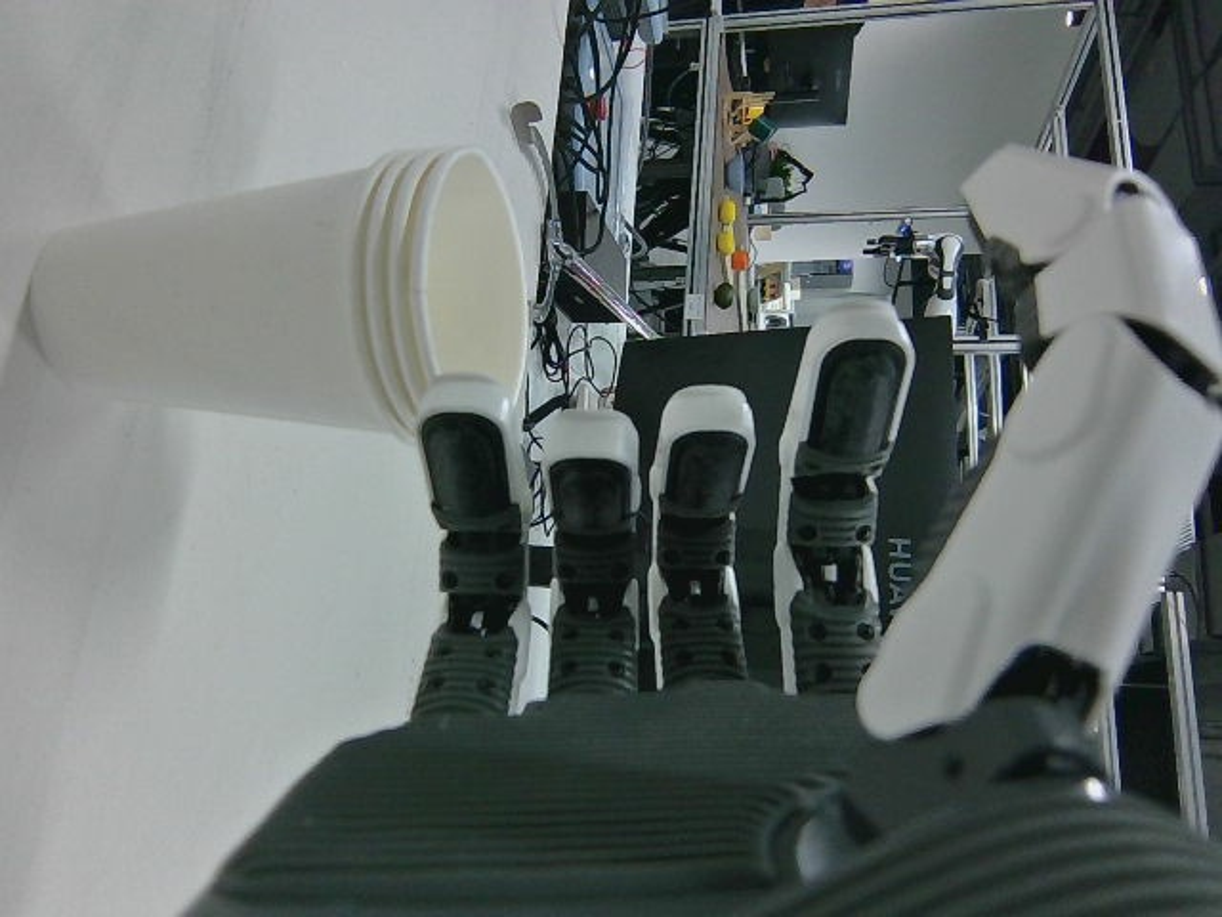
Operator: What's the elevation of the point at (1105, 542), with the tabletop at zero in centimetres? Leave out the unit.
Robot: 23.7
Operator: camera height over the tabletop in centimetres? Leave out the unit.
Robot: 21.4
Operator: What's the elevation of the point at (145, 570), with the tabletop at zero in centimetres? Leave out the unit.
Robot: 0.0
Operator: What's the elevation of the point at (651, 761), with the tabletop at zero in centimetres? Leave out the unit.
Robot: 20.1
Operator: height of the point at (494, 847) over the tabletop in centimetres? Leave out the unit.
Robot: 19.0
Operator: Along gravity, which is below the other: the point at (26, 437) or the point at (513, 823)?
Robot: point at (26, 437)
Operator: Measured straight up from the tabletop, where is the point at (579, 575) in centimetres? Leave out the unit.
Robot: 16.8
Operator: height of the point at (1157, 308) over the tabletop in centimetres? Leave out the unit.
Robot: 24.2
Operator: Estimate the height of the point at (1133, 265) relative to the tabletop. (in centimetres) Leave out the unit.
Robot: 24.2
